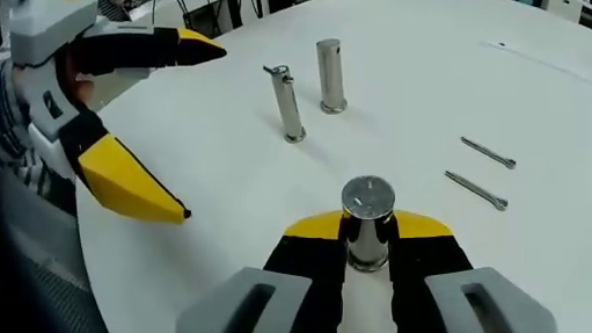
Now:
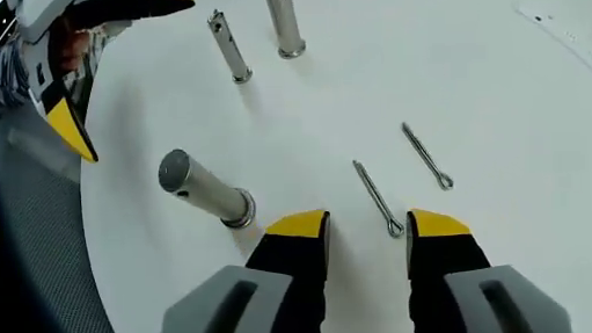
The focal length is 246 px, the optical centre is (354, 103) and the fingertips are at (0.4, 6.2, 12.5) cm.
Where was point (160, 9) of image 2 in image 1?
[188, 58]
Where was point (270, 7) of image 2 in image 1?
[321, 63]
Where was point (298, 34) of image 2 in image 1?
[341, 89]
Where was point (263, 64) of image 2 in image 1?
[311, 121]
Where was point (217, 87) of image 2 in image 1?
[270, 150]
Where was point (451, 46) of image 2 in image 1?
[456, 80]
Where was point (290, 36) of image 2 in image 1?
[335, 91]
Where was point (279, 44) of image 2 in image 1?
[324, 100]
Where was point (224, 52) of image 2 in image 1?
[282, 111]
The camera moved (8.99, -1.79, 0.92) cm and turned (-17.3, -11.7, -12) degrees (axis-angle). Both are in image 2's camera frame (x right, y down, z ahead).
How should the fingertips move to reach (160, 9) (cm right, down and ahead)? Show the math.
Match in image 1: (188, 58)
Lens distortion: too large to triangulate
Depth by eye ≈ 15.0 cm
Right of the camera ≈ -16.7 cm
Down from the camera ≈ -8.1 cm
From the fingertips = (right, down, depth) - fingertips = (-16.7, -8.1, 15.0) - (0.4, 6.2, 12.5) = (-17.1, -14.3, 2.5) cm
Between the fingers? no
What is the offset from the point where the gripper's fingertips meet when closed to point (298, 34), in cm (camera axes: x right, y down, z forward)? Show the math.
Match in image 1: (341, 89)
Lens distortion: small
With the camera's turn undone = (341, 89) rotated by (17.3, 11.7, 12) degrees = (404, 13)
Parallax in x = 404 - 298 = 106 px
Pixels from centre = 404 - 354 = 50 px
Depth = (focal length × move right - pixels from centre × move ahead) / parallax = (246 × 8.99 - 50 × 0.92) / 106 = (2211.54 - 46) / 106 = 2165.54 / 106 = 20.4 cm
Right of the camera ≈ -4.9 cm
Down from the camera ≈ -6.1 cm
From the fingertips = (right, down, depth) - fingertips = (-4.9, -6.1, 20.4) - (0.4, 6.2, 12.5) = (-5.3, -12.3, 7.9) cm
Between the fingers? no
